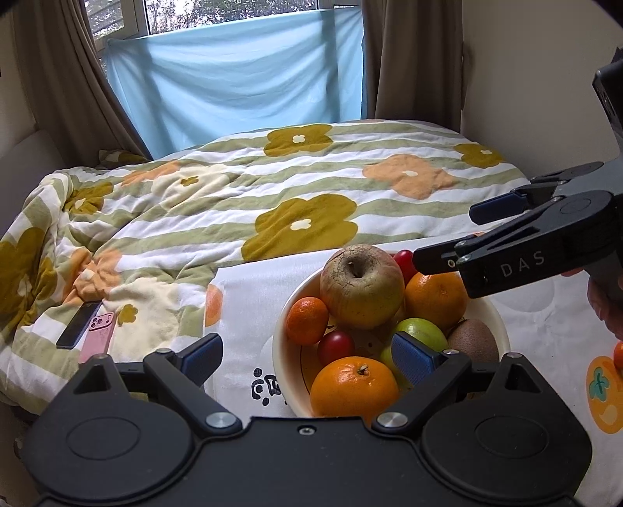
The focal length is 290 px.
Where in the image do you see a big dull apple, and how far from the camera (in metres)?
(362, 286), 0.218 metres

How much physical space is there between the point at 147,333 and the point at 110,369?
49.1 centimetres

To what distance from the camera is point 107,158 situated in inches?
46.13

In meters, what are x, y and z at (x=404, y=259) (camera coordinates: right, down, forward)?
(0.089, -0.011, 0.259)

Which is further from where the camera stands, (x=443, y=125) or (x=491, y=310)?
(x=443, y=125)

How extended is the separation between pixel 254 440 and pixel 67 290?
815 millimetres

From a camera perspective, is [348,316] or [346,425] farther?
[348,316]

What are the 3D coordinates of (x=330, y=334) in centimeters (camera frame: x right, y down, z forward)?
(1.8, 4.9, 22.6)

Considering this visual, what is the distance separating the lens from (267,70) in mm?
1178

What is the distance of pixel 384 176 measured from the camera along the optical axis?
2.674 ft

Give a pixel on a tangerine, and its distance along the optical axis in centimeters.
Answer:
(307, 319), 22.2 centimeters

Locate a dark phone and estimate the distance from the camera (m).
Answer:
[83, 323], 0.522 m

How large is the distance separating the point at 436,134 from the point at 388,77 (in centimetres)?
39.2

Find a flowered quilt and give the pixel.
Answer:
(303, 195)

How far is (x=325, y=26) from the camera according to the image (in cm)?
105.3

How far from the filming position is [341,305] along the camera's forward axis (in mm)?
223

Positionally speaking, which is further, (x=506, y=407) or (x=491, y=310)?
(x=491, y=310)

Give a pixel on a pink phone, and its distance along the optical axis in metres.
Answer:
[99,337], 0.486 metres

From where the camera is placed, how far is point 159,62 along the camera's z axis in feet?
3.314

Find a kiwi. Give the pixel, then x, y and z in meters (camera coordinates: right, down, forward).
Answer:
(473, 339), at (0.131, 0.054, 0.198)

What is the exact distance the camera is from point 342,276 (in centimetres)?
22.8

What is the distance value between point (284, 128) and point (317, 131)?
15.1 cm

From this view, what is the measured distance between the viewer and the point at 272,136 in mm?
1071
